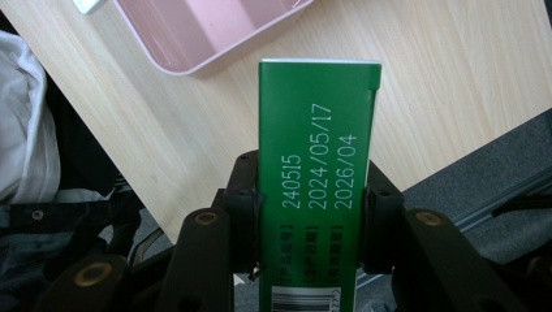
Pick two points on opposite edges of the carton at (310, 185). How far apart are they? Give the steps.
Actual size ~ 2.8 cm
Endpoints: (259, 185), (365, 185)
Size in pixels = 365 - 259 = 106 px
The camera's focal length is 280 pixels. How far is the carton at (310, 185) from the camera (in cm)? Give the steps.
Depth = focal length * actual size / size in pixels = 280 * 2.8 / 106 = 7.4 cm
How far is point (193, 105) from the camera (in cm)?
35.9
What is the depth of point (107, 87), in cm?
34.5
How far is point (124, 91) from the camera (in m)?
0.348
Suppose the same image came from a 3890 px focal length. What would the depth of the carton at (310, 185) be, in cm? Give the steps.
Depth = focal length * actual size / size in pixels = 3890 * 2.8 / 106 = 102.8 cm
